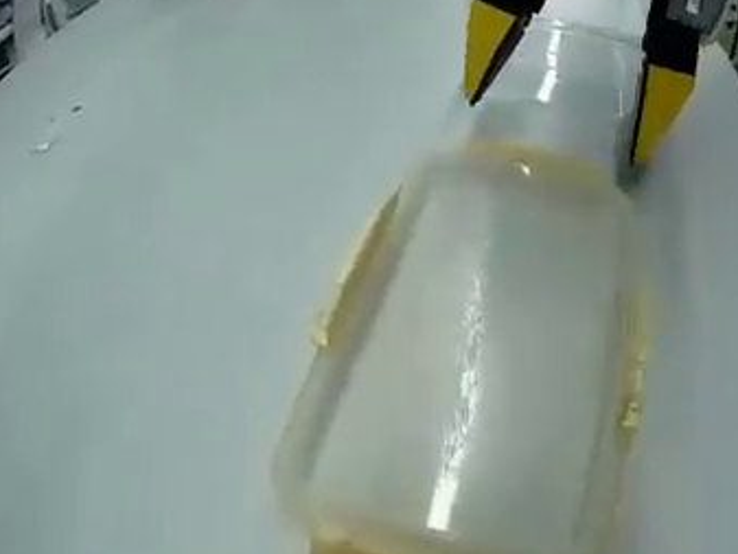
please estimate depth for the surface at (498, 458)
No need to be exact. Around 14 centimetres
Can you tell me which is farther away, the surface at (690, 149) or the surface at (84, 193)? The surface at (84, 193)
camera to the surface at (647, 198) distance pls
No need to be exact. Around 20 centimetres
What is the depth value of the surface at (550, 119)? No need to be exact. Around 24 centimetres
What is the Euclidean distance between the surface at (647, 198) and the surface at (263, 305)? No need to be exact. Around 19 centimetres
